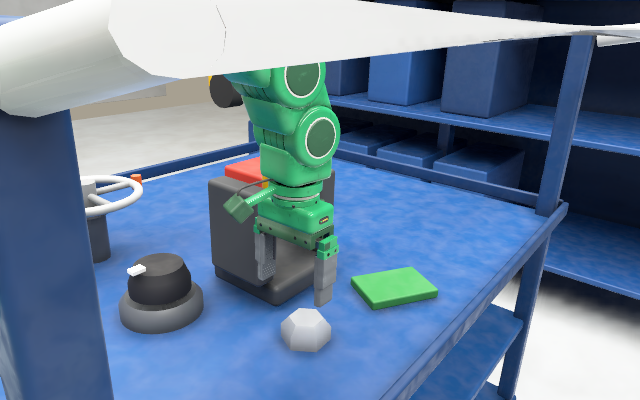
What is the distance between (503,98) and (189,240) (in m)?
1.967

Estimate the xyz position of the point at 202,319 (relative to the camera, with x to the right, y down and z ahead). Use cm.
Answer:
(-18.6, 18.9, 75.9)

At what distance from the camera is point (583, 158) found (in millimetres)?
2755

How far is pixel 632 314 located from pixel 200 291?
2.391 metres

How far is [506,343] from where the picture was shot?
1.226 m

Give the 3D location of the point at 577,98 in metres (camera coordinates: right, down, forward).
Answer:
(0.591, -0.233, 1.099)

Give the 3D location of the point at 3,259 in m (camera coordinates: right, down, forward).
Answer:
(-0.138, 0.026, 0.209)

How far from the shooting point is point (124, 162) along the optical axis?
4.444 m

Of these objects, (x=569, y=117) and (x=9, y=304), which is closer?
(x=9, y=304)

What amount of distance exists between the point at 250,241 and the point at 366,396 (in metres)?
0.287

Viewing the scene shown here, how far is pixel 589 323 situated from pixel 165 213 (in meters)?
2.085

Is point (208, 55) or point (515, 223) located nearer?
point (208, 55)

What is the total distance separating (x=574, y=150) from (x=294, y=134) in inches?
106.33

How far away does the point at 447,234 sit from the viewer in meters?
1.092

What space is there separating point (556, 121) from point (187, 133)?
16.268ft

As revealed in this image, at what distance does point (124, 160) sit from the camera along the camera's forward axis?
177.27 inches

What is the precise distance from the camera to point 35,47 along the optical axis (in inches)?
5.44

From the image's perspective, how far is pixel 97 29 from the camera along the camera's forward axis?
0.376 ft

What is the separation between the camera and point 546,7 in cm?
267.2

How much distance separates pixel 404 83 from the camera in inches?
101.05

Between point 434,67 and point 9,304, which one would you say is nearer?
point 9,304

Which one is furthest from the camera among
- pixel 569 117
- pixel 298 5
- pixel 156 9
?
pixel 569 117

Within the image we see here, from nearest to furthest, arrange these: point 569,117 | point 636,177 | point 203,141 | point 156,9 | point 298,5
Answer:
point 156,9 → point 298,5 → point 569,117 → point 636,177 → point 203,141
